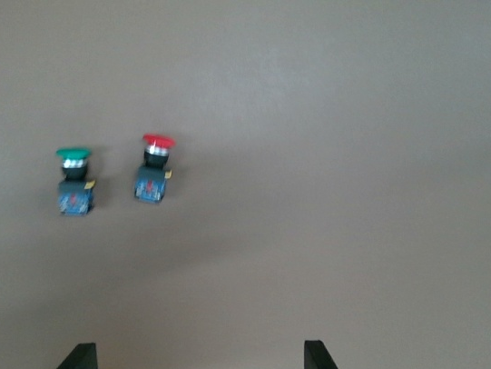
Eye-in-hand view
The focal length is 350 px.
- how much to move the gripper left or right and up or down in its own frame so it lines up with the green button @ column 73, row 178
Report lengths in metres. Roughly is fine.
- You'd move 0.17 m left and 0.08 m up.
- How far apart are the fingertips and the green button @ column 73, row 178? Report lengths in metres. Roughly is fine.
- roughly 0.34 m
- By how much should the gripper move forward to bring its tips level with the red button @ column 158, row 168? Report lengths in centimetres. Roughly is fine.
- About 28 cm along the axis.
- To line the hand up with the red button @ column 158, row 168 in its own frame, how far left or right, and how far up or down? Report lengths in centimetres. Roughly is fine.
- You'd move 7 cm left and 9 cm up.
